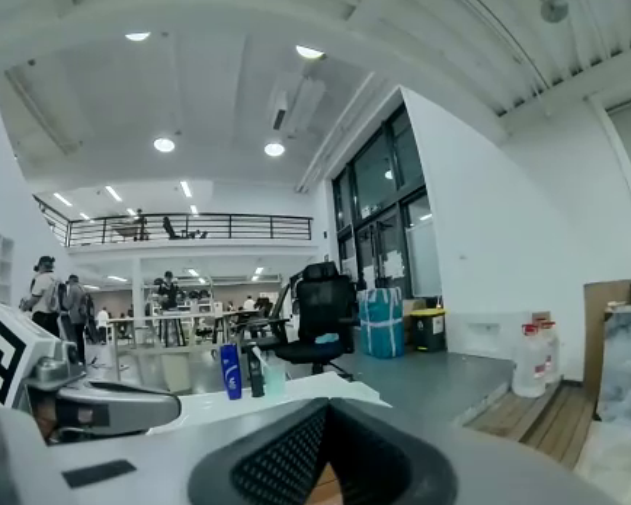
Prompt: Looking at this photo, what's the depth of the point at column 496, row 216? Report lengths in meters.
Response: Somewhere near 2.013 meters.

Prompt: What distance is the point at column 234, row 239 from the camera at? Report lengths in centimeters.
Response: I'd estimate 565.8 centimeters.

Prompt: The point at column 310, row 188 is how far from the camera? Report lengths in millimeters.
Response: Estimated at 6995 millimeters.

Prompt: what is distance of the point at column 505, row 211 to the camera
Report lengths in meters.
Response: Somewhere near 1.916 meters.

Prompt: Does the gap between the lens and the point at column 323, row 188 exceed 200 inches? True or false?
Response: True

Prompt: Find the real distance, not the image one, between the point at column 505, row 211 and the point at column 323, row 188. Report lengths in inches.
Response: About 198.2 inches.

